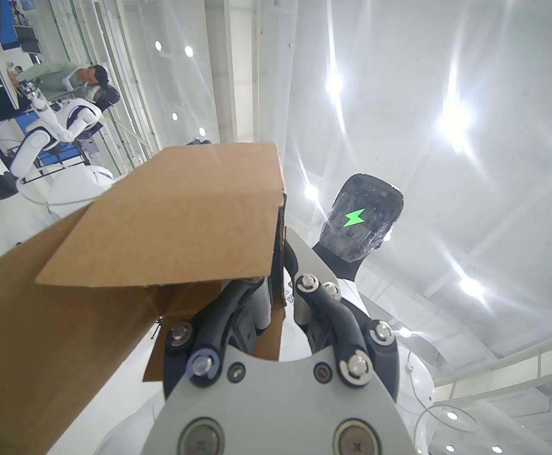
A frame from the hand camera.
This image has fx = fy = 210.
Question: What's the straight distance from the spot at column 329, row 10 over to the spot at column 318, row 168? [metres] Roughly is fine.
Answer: 2.93

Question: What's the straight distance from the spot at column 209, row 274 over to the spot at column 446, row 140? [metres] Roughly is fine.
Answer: 4.28

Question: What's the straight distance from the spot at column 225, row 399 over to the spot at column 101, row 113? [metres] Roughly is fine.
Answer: 2.70

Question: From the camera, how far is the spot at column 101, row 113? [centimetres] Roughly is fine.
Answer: 183

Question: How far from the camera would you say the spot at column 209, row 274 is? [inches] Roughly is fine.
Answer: 3

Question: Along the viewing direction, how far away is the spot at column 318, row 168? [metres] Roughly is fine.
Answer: 5.17

